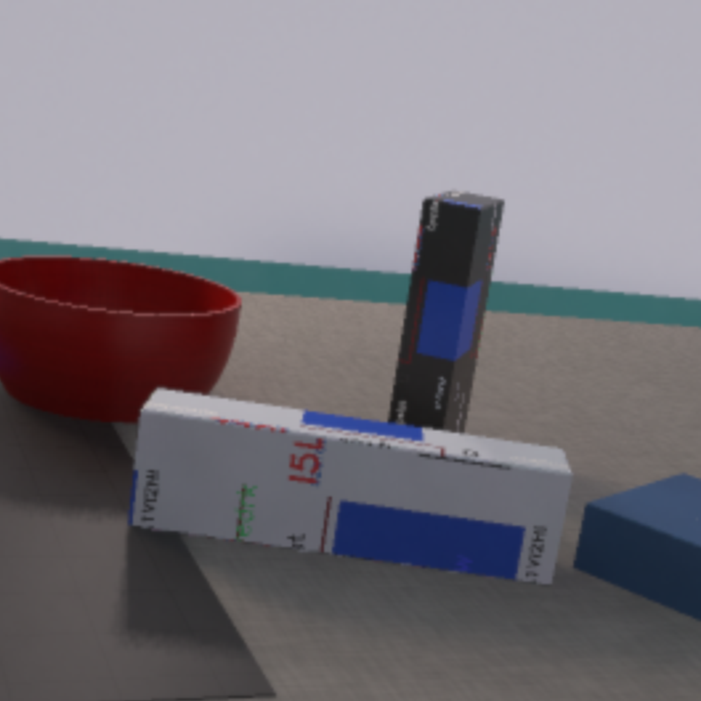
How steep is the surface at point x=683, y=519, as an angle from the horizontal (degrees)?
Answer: ~0 degrees.
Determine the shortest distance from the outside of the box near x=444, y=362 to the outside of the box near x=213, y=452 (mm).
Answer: ~82 millimetres.
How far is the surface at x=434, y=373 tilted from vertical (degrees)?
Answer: ~0 degrees.
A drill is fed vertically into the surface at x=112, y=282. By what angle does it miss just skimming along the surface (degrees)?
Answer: ~3 degrees.
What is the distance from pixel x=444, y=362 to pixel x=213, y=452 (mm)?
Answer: ~132 millimetres.
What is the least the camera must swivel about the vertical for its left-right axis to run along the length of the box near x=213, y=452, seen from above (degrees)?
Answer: ~2 degrees.
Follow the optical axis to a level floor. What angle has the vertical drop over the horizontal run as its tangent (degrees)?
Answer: ~13 degrees.
